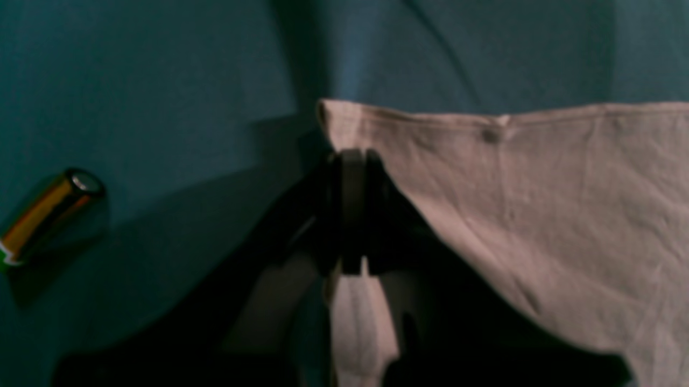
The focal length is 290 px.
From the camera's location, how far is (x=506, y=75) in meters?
0.109

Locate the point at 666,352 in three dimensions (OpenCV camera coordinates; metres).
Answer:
(0.140, 0.069, 0.126)

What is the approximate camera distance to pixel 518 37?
107 millimetres

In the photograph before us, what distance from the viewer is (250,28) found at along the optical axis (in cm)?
10.1

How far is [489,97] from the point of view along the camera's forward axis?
109 mm

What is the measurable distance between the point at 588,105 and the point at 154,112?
161 millimetres

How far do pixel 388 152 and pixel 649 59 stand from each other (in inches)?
4.27

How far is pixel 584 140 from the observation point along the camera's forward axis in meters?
0.113

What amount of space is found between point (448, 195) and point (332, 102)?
0.055 m

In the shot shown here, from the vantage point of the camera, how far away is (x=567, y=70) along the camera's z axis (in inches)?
4.31

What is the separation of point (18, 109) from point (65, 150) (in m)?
0.021

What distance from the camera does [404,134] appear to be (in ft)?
0.357

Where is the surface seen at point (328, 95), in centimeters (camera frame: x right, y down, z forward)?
(-0.8, -3.7, 10.5)

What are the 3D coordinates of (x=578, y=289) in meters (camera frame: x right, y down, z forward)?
(0.094, 0.038, 0.119)

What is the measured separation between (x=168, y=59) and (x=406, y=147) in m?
0.089

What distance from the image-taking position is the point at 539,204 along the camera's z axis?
0.114 metres

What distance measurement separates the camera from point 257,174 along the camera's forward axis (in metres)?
0.107

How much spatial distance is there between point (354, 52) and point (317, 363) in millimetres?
116
